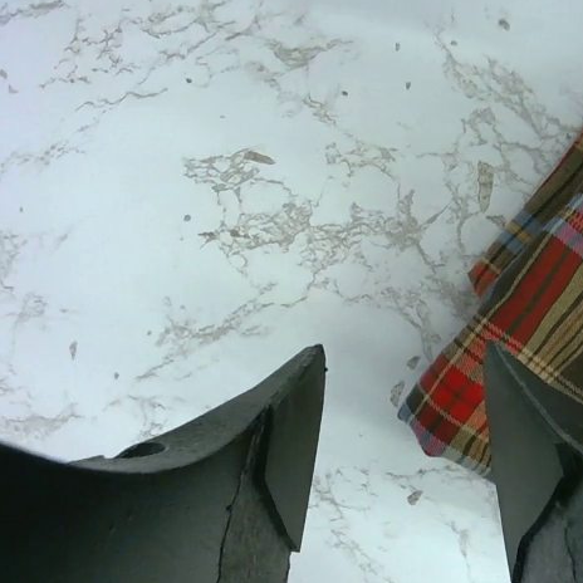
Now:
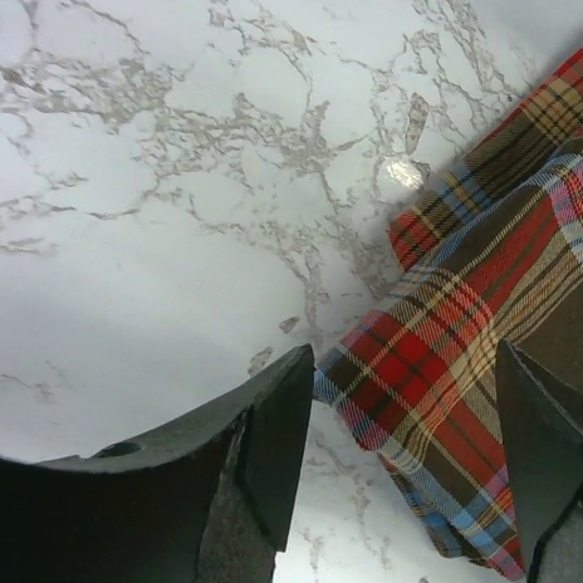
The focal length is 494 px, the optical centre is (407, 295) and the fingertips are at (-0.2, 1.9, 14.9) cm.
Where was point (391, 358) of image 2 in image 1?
[441, 387]
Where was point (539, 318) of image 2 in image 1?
out of view
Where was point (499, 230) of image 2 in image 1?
[516, 275]
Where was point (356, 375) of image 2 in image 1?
[421, 401]
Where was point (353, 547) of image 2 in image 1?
[494, 540]
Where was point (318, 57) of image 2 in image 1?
[400, 160]
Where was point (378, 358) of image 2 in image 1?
[433, 388]
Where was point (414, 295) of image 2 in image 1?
[458, 337]
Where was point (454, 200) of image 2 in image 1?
[517, 244]
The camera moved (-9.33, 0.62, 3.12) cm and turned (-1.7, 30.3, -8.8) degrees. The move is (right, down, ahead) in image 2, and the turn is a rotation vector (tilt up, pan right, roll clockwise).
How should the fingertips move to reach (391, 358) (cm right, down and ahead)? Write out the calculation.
Same point in image 1: (441, 387)
Lens distortion: small
Without the rotation = (441, 387) rotated by (1.7, -30.3, 8.8) degrees = (148, 364)
Disparity in x = 148 - 391 = -243 px
Pixels from centre = 148 - 407 = -259 px
Depth = (focal length × move right - pixels from centre × move ahead) / disparity = (494 × (-9.33) - (-259) × 3.12) / (-243) = (-4609.02 - (-808.08)) / (-243) = -3800.94 / (-243) = 15.6 cm
Right of the camera = (x - centre x) × depth / focal length = (391 - 407) × 15.6 / 494 = -0.5 cm
Down from the camera = (y - centre y) × depth / focal length = (358 - 295) × 15.6 / 494 = 2.0 cm
From the fingertips = (right, down, depth) - fingertips = (-0.5, 2.0, 15.6) - (-0.2, 1.9, 14.9) = (-0.3, 0.1, 0.7) cm
Would the fingertips close on that exact spot? yes
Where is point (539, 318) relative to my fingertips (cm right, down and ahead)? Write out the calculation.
Same point in image 1: out of view, so can't triangulate
Depth ≈ 18.7 cm
Right of the camera = (x - centre x) × depth / focal length = (539 - 407) × 18.7 / 494 = 5.0 cm
Down from the camera = (y - centre y) × depth / focal length = (318 - 295) × 18.7 / 494 = 0.9 cm
From the fingertips = (right, down, depth) - fingertips = (5.0, 0.9, 18.7) - (-0.2, 1.9, 14.9) = (5.2, -1.0, 3.8) cm
Would the fingertips close on that exact spot? no
